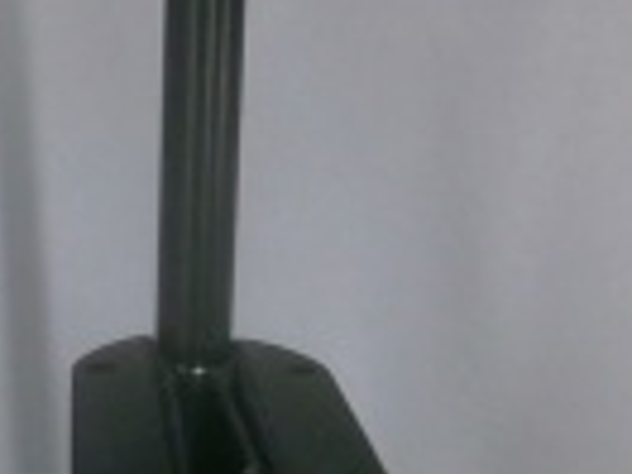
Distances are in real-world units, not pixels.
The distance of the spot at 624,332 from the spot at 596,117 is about 4 cm.
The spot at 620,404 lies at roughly 19 cm from the camera.
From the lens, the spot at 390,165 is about 20 cm away.
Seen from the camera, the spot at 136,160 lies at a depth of 19 cm.
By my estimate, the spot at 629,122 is 21 cm from the camera.
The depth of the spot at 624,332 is 20 cm.
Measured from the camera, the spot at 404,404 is 19 cm away.
